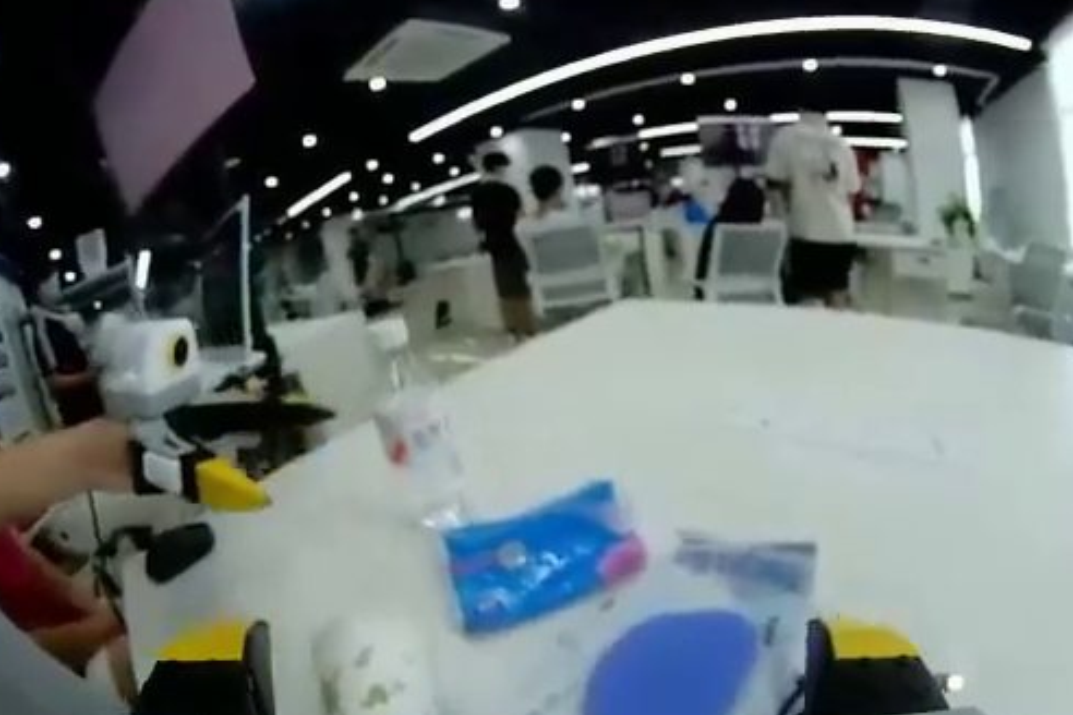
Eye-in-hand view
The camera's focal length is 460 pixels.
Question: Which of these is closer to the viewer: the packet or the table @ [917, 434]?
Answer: the packet

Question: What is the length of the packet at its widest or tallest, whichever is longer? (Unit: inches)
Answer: 5.0 in

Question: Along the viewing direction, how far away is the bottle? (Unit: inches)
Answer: 14.0 in

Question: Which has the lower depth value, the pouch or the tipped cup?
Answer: the tipped cup

